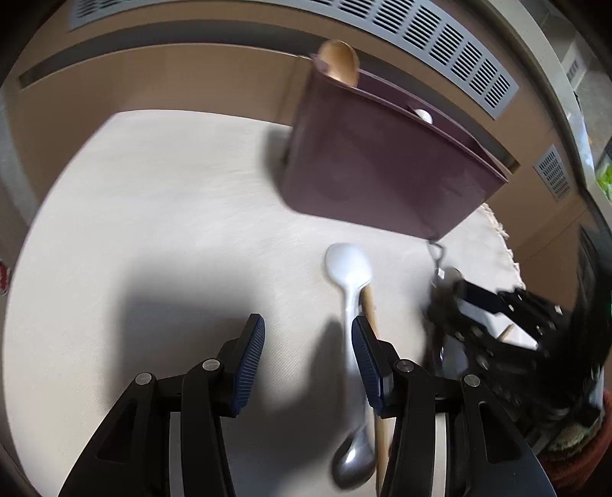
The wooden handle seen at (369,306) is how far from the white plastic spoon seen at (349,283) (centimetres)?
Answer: 2.0 cm
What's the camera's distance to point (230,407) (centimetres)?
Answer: 6.1 cm
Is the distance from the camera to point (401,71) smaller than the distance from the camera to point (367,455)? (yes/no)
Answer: No
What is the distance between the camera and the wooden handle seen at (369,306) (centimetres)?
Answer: 14.5 cm
